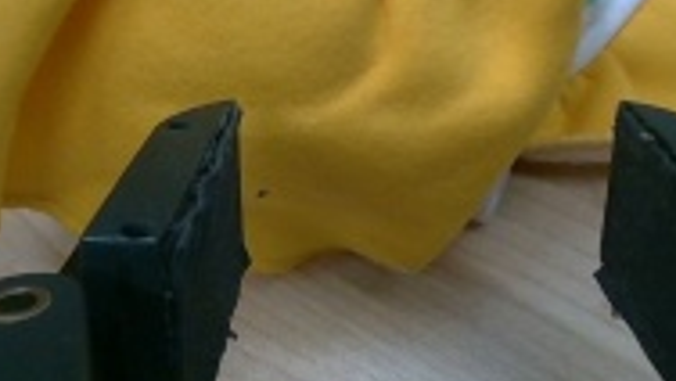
how far is it the spot at (x=462, y=62) to the spot at (x=131, y=271)
Use cm. 6.3
does the spot at (x=566, y=285) sit closer to the lens than the spot at (x=670, y=217) does
(Y/N) N
Is the spot at (x=131, y=271) nearer to the point the photo was taken from than the spot at (x=138, y=23)? (Y/N) Y
